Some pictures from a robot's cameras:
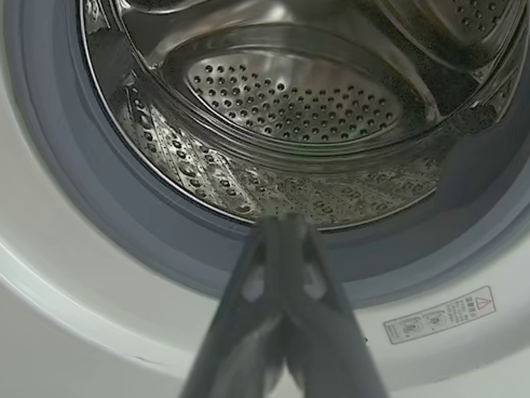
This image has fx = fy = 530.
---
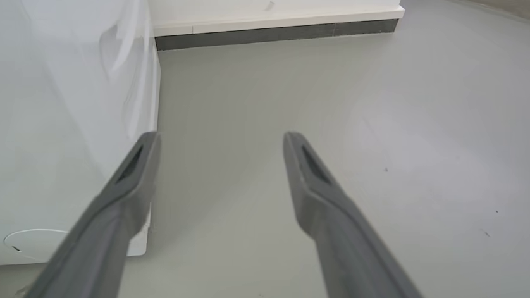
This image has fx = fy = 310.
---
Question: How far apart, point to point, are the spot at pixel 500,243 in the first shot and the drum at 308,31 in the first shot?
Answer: 41.7 cm.

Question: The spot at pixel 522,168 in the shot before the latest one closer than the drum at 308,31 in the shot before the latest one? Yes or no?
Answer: Yes.

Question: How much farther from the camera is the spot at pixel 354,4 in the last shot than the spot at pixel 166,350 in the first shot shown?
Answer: 42.5 cm.

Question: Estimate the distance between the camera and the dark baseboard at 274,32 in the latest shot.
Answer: 87.7 cm.

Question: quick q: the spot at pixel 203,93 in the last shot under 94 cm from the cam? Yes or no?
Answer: Yes.

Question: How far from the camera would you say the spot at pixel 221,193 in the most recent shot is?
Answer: 56.8 cm.

